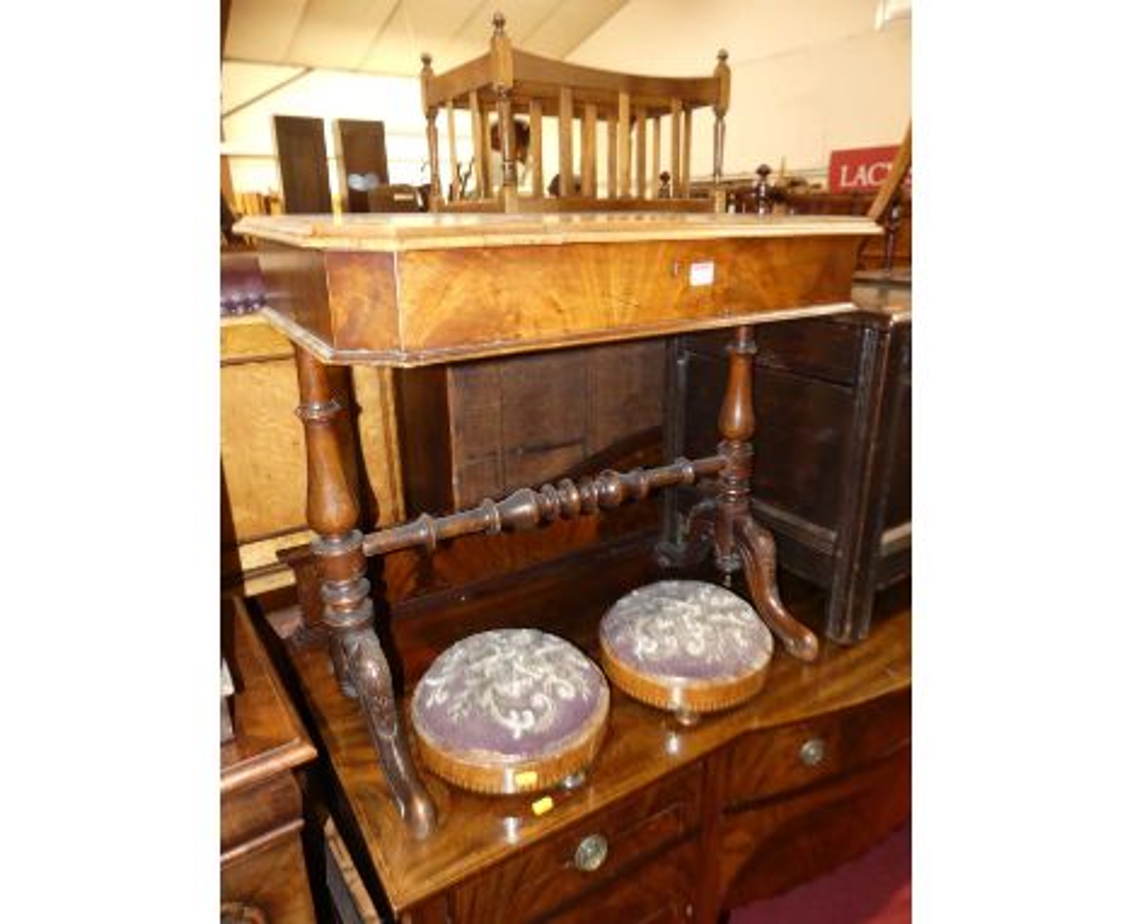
[INFO] the table top at (535, 228) actual length (m): 0.8
[INFO] distance from camera to the table top at (535, 228) (m): 1.2
